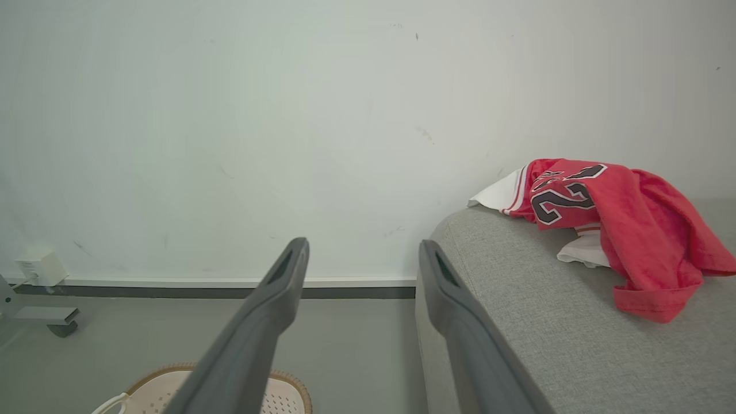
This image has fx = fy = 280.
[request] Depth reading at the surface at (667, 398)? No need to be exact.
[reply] The depth is 0.17 m.
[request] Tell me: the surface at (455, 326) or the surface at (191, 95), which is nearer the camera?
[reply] The surface at (455, 326) is nearer.
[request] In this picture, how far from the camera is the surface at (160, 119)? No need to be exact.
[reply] Somewhere near 0.55 m.
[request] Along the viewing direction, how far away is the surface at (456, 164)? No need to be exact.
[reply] 0.57 m.
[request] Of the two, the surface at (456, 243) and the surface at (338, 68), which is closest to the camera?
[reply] Closer: the surface at (456, 243)
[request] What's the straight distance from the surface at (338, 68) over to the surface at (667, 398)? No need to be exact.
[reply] Best guess: 0.58 m.
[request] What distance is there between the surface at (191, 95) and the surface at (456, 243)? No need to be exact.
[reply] Best guess: 0.56 m.
